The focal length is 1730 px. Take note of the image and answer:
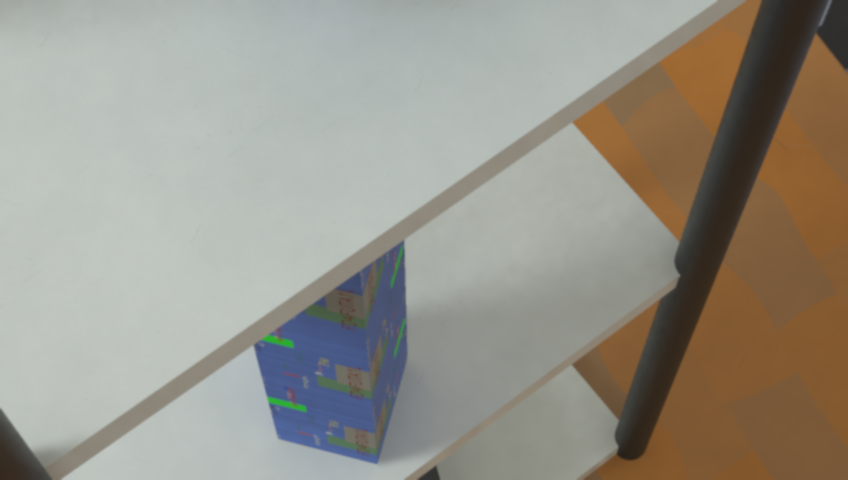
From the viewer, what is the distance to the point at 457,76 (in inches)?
18.04

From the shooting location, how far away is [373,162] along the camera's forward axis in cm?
44.8

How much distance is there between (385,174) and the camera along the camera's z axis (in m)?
0.447

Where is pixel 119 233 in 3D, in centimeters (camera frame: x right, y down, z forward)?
(-7.7, -0.2, 44.0)

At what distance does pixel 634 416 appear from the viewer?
857 millimetres

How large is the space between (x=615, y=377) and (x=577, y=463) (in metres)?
0.059

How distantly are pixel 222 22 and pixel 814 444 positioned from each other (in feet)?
1.822

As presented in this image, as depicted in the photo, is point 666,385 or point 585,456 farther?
point 585,456

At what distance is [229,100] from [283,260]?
4.8 centimetres

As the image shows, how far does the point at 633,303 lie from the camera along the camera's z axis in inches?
27.07

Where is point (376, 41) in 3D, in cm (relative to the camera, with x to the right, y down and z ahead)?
(-1.3, -5.3, 46.3)

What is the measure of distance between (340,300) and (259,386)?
174 millimetres

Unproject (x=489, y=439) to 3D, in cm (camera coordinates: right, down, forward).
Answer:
(3.5, 10.5, 91.2)

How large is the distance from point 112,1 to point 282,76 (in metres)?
0.052

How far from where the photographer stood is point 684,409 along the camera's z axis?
933 millimetres

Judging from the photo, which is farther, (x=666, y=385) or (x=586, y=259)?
(x=666, y=385)

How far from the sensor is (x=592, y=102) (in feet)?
1.529

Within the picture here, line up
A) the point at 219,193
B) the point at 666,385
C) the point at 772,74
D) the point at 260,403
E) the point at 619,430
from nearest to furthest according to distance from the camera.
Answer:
1. the point at 219,193
2. the point at 772,74
3. the point at 260,403
4. the point at 666,385
5. the point at 619,430

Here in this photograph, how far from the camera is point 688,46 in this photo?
1.022m

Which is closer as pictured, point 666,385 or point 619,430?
point 666,385

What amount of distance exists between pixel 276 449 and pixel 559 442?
0.280 meters

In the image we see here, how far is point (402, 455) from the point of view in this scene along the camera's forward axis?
2.174 feet

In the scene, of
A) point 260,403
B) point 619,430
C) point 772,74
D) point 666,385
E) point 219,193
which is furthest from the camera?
point 619,430
